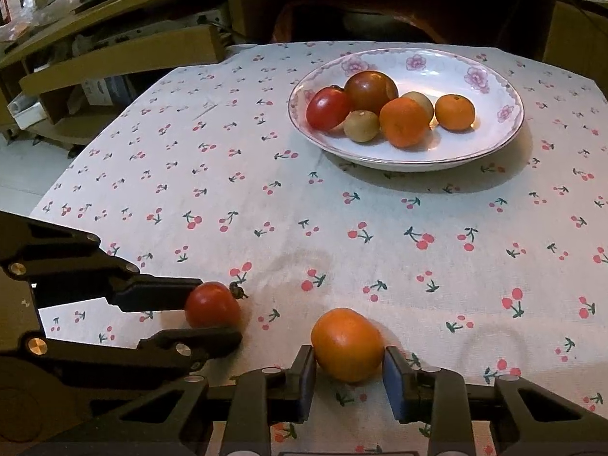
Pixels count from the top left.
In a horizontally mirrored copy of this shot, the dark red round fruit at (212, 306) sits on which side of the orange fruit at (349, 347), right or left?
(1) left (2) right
2
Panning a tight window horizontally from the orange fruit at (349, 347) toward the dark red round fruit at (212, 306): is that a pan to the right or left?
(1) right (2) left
2
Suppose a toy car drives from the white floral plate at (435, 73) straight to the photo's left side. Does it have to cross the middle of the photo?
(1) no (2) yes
2
